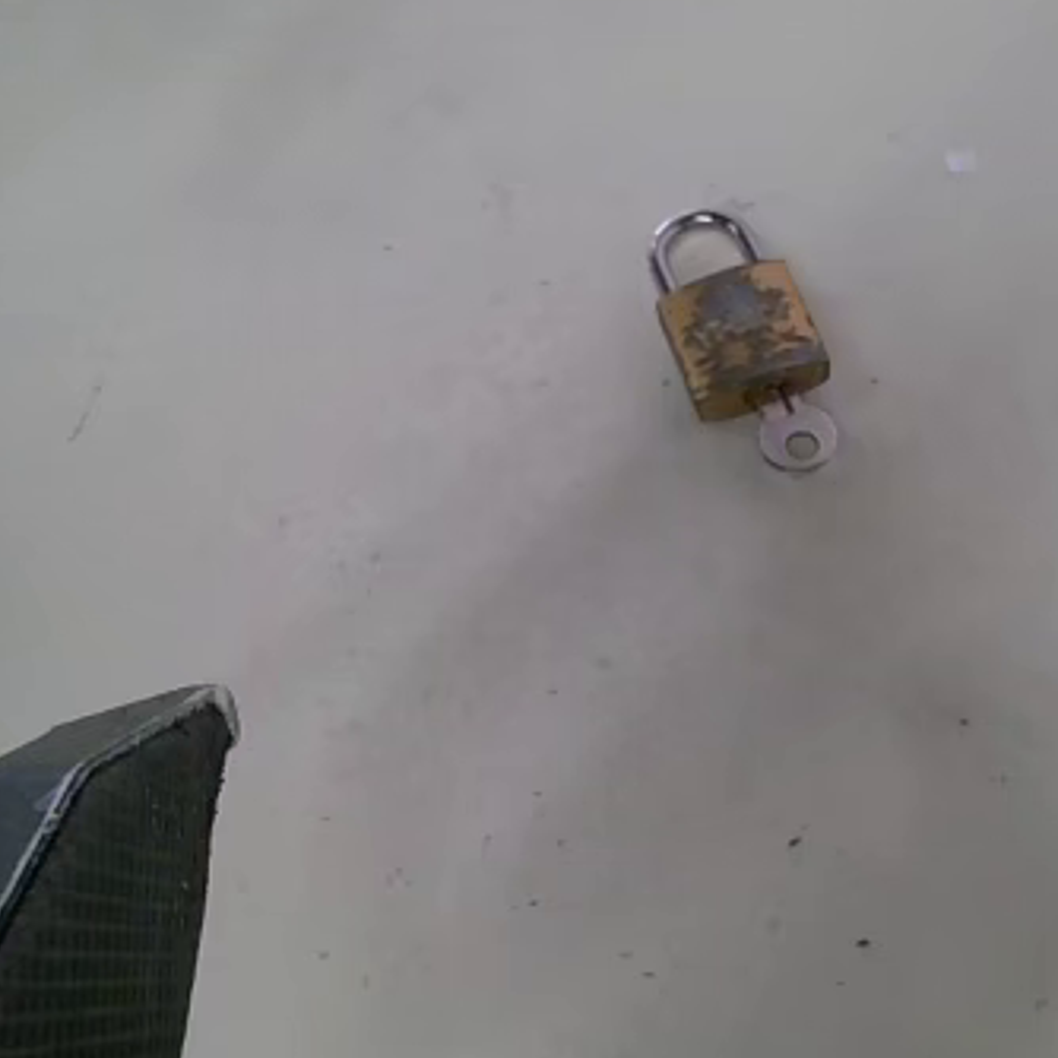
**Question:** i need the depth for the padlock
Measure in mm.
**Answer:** 201 mm

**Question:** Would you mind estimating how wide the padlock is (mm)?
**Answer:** 22 mm

